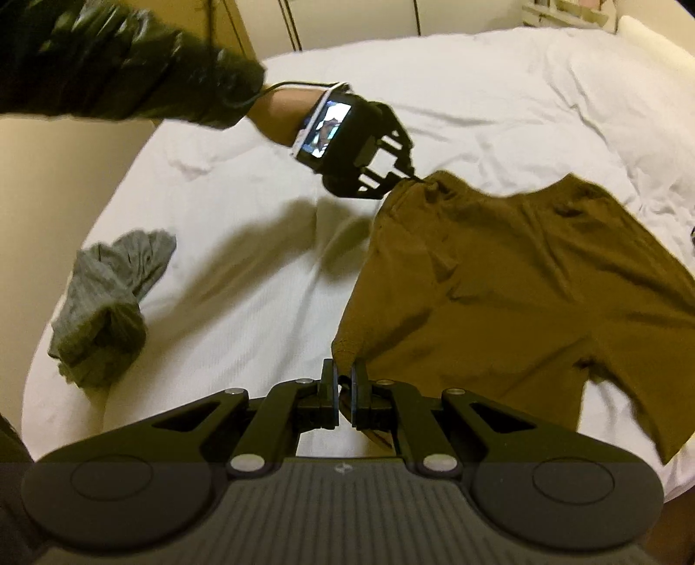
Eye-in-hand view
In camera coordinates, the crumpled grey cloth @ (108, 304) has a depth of 0.295 m.
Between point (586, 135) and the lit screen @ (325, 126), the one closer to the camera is the lit screen @ (325, 126).
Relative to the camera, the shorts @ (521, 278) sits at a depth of 0.326 m.
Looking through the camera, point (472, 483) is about 0.050 m away.
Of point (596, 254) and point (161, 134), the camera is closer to point (596, 254).
